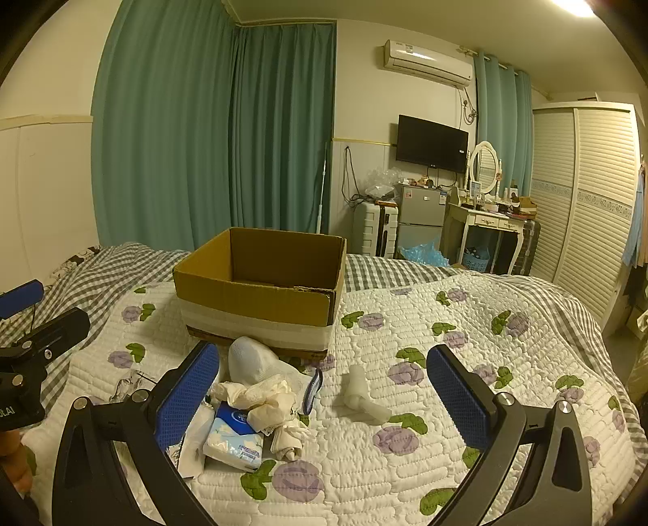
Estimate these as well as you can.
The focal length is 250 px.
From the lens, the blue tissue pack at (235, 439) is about 0.2 metres away.
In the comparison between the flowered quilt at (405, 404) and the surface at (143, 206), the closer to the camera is the flowered quilt at (405, 404).
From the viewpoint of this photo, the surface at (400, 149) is 1.9 metres away.
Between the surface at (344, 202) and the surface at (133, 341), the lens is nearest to the surface at (133, 341).
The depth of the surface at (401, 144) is 1.9 metres.
